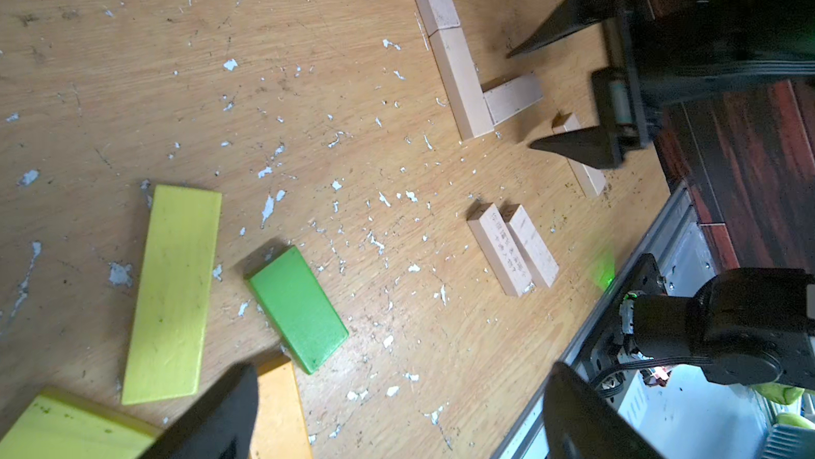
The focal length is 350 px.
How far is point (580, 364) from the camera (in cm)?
34.4
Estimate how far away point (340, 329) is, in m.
0.20
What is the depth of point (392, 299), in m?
0.24
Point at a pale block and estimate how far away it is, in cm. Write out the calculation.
Position in the image: (493, 236)
Edge pixels: (479, 210), (523, 293)
Apparent size = √((523 - 479)² + (293 - 210)²) = 94 px
Physical size ≈ 7.9 cm
Depth = focal length × physical size / apparent size = 350 × 7.9 / 94 = 29.4 cm
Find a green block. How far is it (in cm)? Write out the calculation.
Position in the image: (289, 292)
Edge pixels: (270, 263), (329, 356)
Apparent size = √((329 - 270)² + (356 - 263)²) = 110 px
Physical size ≈ 5.9 cm
Depth = focal length × physical size / apparent size = 350 × 5.9 / 110 = 18.8 cm
